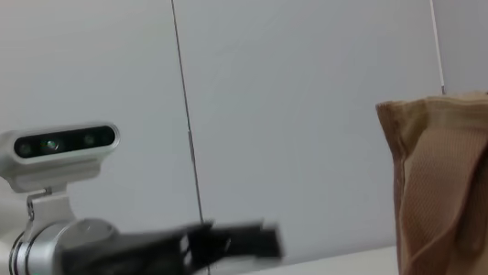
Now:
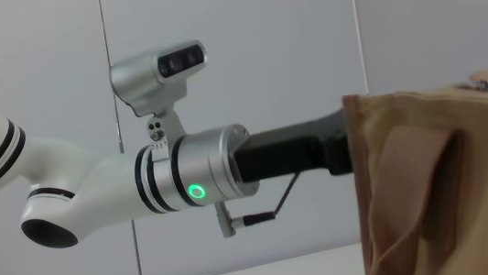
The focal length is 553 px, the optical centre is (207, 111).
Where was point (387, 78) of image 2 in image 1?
[466, 69]
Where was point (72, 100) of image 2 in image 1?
[145, 91]
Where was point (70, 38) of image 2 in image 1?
[143, 31]
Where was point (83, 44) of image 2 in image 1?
[155, 36]
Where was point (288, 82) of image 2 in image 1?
[360, 74]
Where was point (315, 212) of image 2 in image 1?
[387, 206]
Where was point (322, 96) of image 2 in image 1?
[395, 88]
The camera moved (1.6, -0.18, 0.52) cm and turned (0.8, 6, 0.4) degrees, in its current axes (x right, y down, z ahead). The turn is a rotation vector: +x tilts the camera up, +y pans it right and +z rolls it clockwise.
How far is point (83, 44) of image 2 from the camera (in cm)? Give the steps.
In image 1: (155, 36)
Lens distortion: small
Corrected for the turn = (155, 36) rotated by (-0.8, -6, -0.4) degrees = (95, 43)
Disparity in x = 95 - 83 = 12 px
Pixels from centre = 95 - 207 = -112 px
Depth = (focal length * move right - pixels from centre * move ahead) / disparity = (553 * 1.6 - (-112) * 0.52) / 12 = (884.8 - (-58.24)) / 12 = 943.04 / 12 = 78.6 cm
